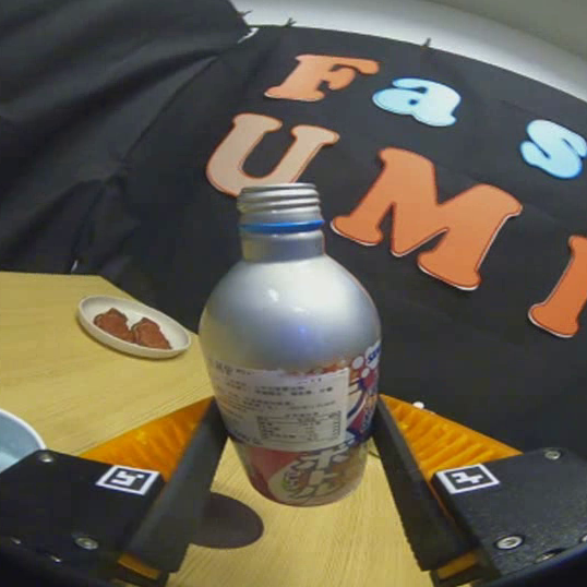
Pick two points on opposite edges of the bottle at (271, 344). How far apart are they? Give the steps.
Real span ≈ 5.8 cm
Edge pixels: (201, 344), (380, 344)
Span in pixels = 380 - 201 = 179 px
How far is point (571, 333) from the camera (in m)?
0.691
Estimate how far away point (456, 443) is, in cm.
9.7
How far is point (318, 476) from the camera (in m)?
0.118
